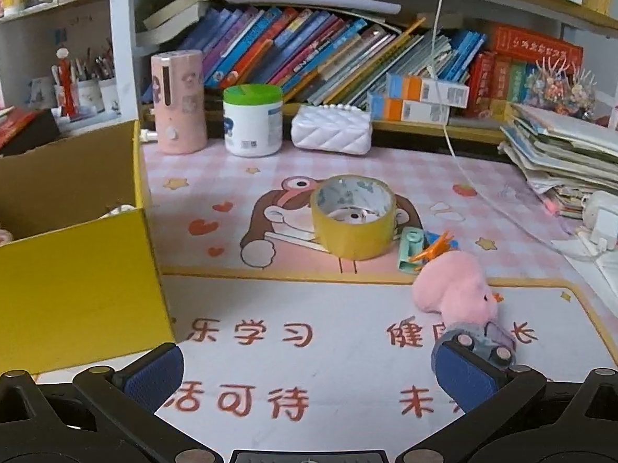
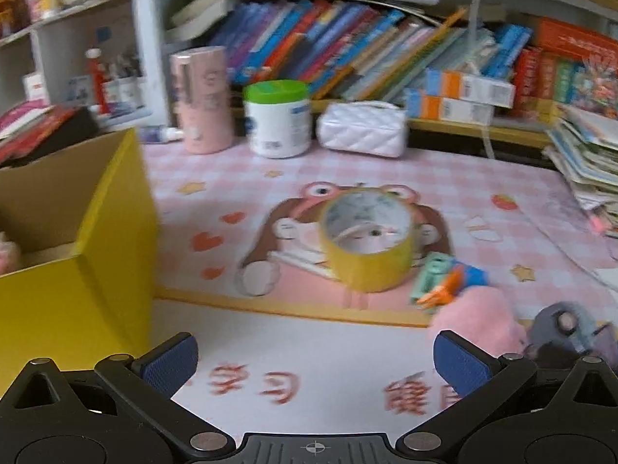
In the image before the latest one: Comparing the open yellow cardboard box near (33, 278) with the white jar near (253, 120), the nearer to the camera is the open yellow cardboard box.
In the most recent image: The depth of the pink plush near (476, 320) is 8.7in.
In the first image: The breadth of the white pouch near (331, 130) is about 5.0in.
